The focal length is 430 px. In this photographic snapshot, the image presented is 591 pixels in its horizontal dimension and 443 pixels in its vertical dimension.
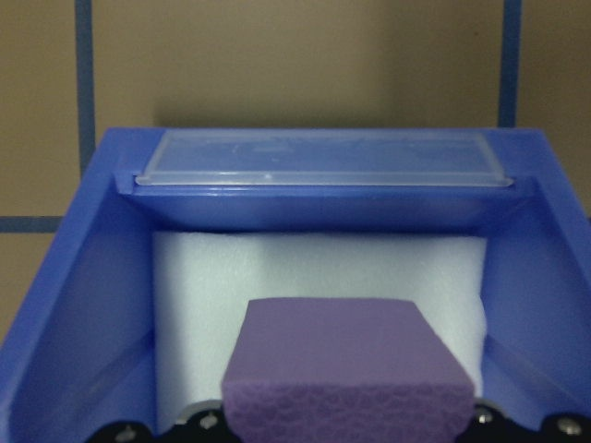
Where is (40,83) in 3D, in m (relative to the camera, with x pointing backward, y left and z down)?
(-0.259, 0.158, -0.084)

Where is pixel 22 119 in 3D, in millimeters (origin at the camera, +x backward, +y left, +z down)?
(-262, 170, -63)

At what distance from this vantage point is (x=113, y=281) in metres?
0.195

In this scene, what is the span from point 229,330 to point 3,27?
22.8cm

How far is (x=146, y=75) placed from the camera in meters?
0.257

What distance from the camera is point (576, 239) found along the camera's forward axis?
172mm

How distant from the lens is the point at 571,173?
0.259 meters

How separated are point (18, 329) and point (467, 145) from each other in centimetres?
20.3

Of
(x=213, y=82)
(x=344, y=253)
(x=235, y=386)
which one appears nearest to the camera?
(x=235, y=386)

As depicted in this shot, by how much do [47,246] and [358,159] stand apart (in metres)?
0.203

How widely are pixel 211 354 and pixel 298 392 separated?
0.479 ft

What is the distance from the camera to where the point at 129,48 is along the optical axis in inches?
10.08

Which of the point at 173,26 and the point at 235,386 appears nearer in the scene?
the point at 235,386

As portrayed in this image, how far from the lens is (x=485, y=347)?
23.4cm

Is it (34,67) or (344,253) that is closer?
(344,253)

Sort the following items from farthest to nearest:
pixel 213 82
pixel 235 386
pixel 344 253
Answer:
pixel 213 82 → pixel 344 253 → pixel 235 386

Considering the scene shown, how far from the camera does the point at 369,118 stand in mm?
257

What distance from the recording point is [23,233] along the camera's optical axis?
0.880 feet

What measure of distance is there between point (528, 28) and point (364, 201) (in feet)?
0.512

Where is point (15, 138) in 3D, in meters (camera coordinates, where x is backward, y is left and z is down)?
(-0.263, 0.175, -0.051)

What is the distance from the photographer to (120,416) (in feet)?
0.672

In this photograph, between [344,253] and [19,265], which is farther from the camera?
[19,265]

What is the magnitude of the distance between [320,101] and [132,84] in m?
0.114
